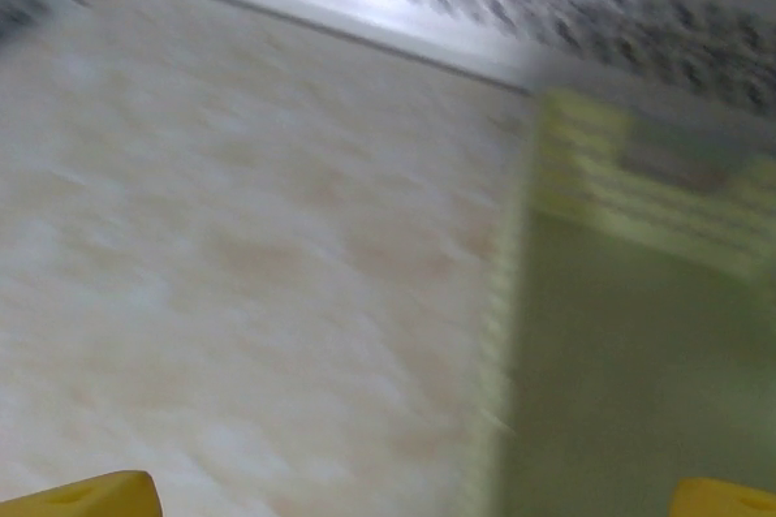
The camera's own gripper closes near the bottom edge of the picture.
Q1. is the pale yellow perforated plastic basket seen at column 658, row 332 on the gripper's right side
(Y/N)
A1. Y.

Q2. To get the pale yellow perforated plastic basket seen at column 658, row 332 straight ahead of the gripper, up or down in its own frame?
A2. Down.

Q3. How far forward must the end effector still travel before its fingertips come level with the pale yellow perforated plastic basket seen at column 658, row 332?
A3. Approximately 8.4 inches.

